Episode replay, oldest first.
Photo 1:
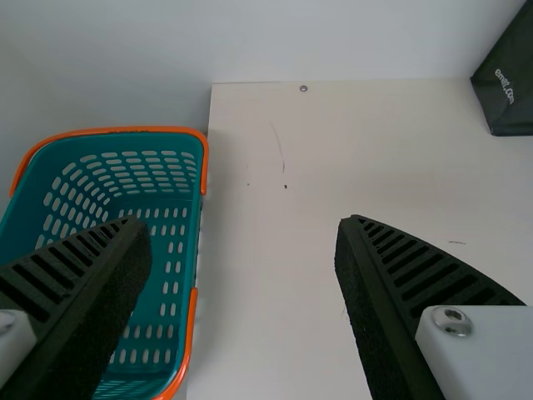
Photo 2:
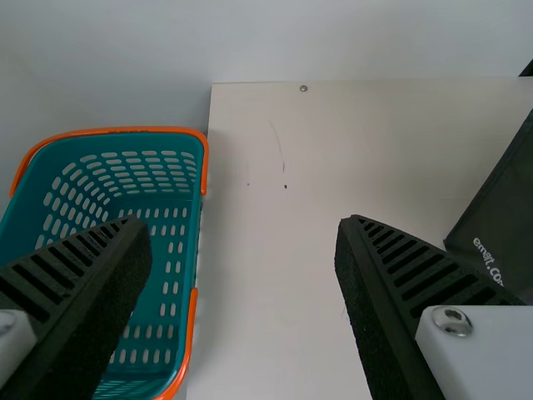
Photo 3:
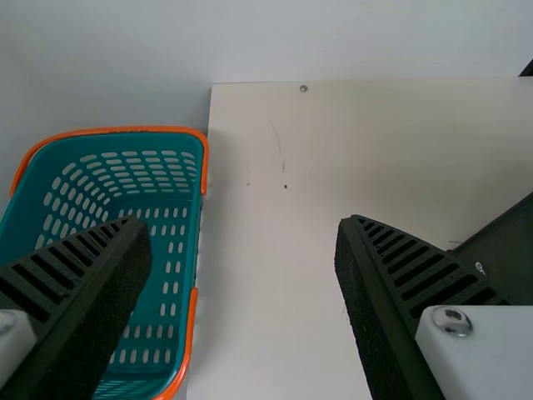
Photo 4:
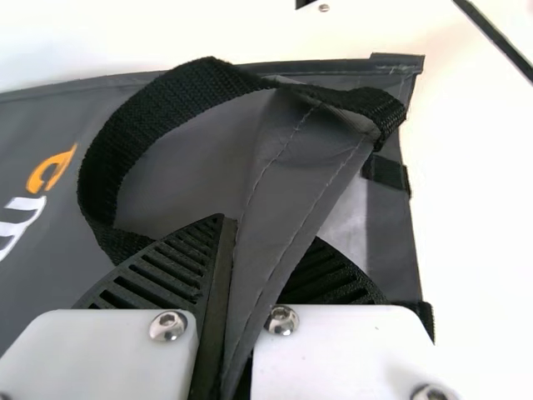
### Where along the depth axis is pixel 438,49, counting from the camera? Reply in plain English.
Approximately 0.439 m.

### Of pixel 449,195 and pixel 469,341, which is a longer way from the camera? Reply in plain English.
Pixel 449,195, I'd say.

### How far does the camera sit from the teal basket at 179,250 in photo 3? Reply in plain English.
Around 0.604 m.

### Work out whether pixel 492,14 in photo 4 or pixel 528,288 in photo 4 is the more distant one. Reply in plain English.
Pixel 492,14 in photo 4, I'd say.

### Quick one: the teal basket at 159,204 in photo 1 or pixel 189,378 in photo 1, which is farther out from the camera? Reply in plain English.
The teal basket at 159,204 in photo 1.

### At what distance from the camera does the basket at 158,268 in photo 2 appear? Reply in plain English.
It's 0.575 m away.

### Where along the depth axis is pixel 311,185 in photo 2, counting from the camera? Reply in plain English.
Around 0.510 m.

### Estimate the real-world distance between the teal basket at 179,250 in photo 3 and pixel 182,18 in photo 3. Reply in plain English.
Looks like 0.394 m.

